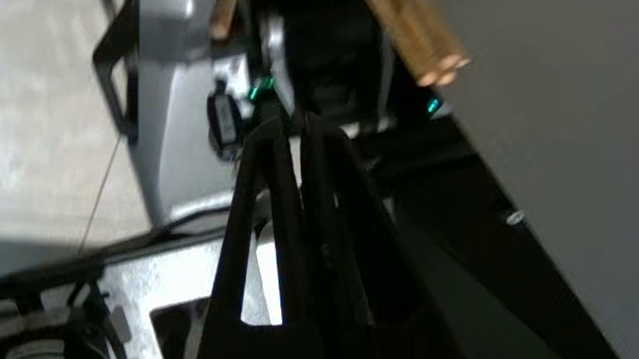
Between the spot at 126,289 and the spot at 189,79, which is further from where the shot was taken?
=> The spot at 189,79
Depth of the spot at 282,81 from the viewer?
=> 80.0 cm
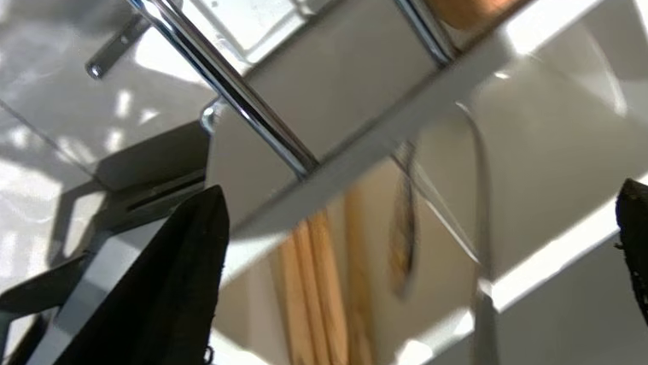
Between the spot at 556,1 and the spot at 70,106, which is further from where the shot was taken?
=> The spot at 70,106
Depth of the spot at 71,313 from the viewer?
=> 56.4 cm
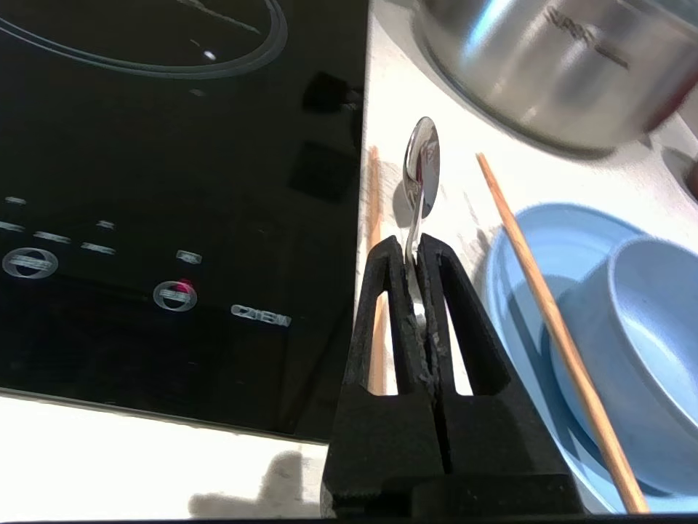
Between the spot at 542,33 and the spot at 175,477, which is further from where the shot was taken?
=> The spot at 542,33
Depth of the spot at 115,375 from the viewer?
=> 15.9 cm
